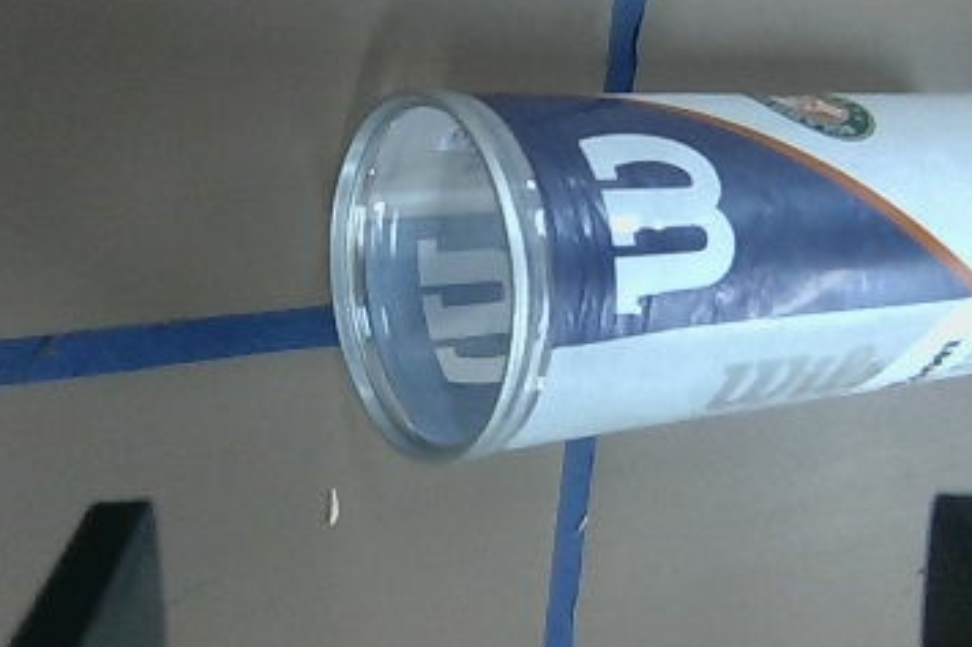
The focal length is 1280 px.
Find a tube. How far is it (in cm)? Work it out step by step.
Position in the image: (727, 263)
Edges: (749, 96), (749, 402)
Size in pixels = 402 - 96 = 306 px
Actual size ≈ 6.5 cm
Distance = focal length × actual size / size in pixels = 1280 × 6.5 / 306 = 27.2 cm
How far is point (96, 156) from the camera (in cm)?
25.5
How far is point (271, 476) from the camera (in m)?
0.293
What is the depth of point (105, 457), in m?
0.271
